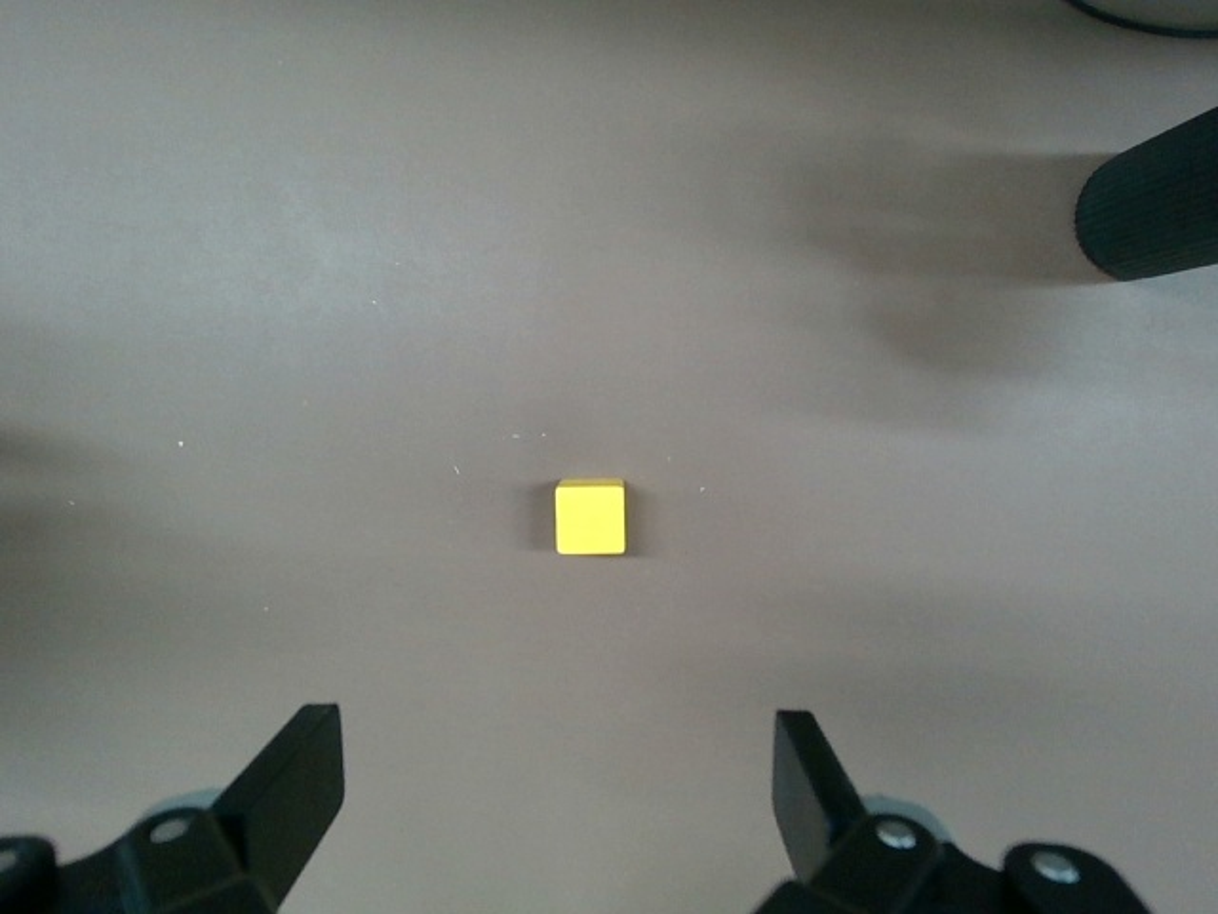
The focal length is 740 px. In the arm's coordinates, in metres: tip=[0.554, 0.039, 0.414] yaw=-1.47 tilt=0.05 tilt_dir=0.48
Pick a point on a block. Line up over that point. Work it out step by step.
Block: pixel (592, 516)
Where the gripper would land: (603, 507)
Error right in the image ≈ -0.009 m
Error up in the image ≈ -0.006 m
Image right, in the arm's axes = (cos(yaw), sin(yaw)) = (cos(-1.47), sin(-1.47)) = (0.101, -0.995)
Image up, in the arm's axes = (-sin(yaw), cos(yaw)) = (0.995, 0.101)
Move = error right × image right + error up × image up = -0.009 × (0.101, -0.995) + (-0.006) × (0.995, 0.101) = (-0.007, 0.008) m
Target = tip + move = (0.554, 0.039) + (-0.007, 0.008) = (0.547, 0.047) m
Length of the move = √((-0.007)² + 0.008²) = 0.011 m
Lined up to begin with (within 0.02 m)? 0.011 < 0.02, so yes
